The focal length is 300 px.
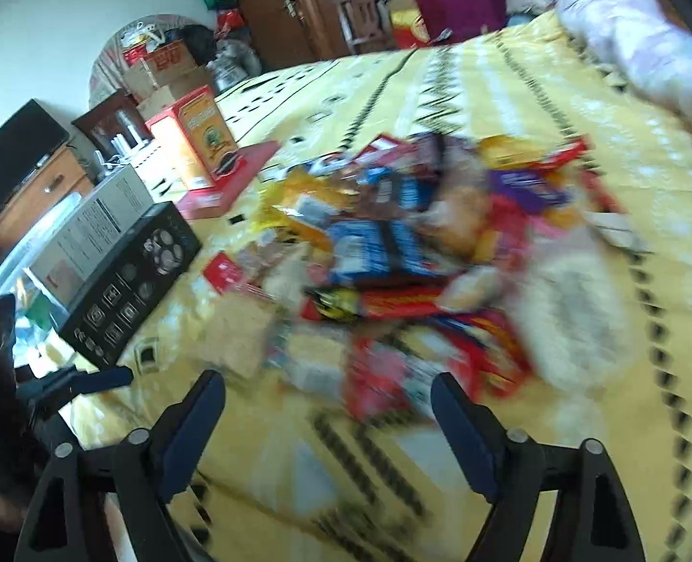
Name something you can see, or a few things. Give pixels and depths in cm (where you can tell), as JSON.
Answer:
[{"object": "wooden dresser", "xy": [39, 196]}, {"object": "white wall", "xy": [63, 30]}, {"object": "yellow bedspread", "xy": [499, 93], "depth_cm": 40.4}, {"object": "wooden door", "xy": [277, 16]}]

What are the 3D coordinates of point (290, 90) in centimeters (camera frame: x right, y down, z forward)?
(-14.7, -54.0, 70.9)

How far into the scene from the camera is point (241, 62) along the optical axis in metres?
1.782

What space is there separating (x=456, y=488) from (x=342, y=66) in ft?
3.533

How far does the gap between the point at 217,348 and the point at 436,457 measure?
0.539 feet

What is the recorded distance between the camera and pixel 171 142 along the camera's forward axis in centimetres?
31.6

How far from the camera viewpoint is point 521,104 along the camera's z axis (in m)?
0.360

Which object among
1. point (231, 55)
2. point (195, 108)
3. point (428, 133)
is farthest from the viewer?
point (231, 55)

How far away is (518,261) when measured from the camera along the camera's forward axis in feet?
0.500

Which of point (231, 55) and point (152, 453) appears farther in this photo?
point (231, 55)

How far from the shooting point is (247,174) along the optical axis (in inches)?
15.44

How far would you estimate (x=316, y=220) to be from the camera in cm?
23.8

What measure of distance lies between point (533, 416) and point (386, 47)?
1948mm

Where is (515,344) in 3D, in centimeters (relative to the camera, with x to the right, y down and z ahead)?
(9.6, 3.4, 14.6)

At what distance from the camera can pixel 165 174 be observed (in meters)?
0.543

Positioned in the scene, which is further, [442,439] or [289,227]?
[289,227]

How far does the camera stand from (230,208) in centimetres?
35.4

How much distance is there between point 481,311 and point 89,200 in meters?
0.347
